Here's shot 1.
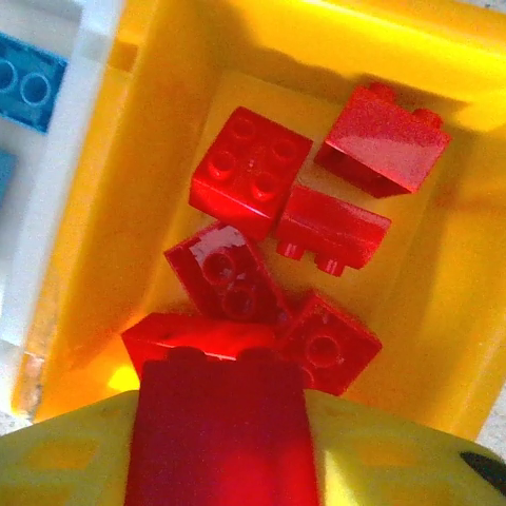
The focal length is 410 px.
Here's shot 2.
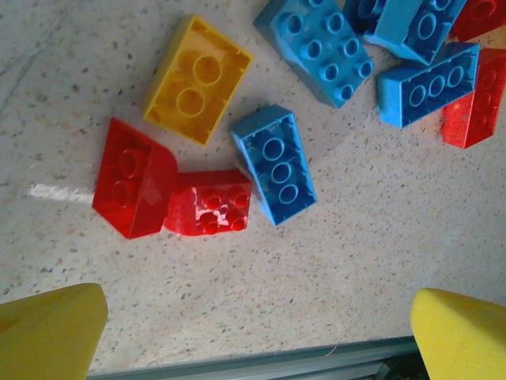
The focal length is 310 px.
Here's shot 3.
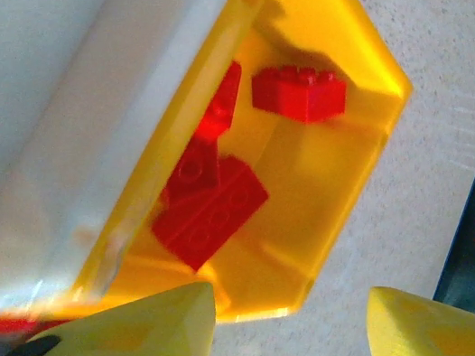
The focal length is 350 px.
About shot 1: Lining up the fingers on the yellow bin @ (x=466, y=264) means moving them 2.9 in to the right and 0.7 in up.
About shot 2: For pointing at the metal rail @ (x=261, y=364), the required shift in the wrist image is down.
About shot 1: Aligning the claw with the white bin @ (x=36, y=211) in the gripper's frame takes 2.0 in to the left and 1.3 in up.
